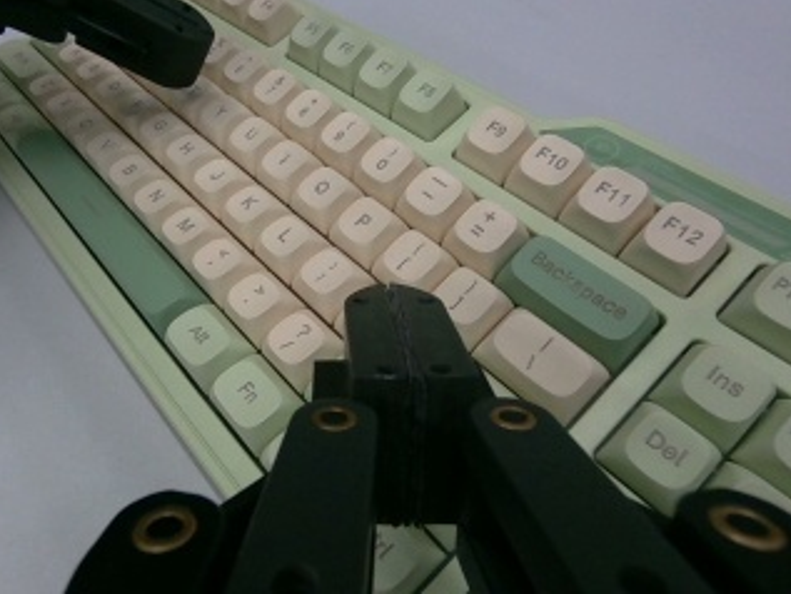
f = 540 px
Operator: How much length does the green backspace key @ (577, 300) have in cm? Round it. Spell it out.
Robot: four centimetres
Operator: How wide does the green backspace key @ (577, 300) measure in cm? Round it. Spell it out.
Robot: two centimetres
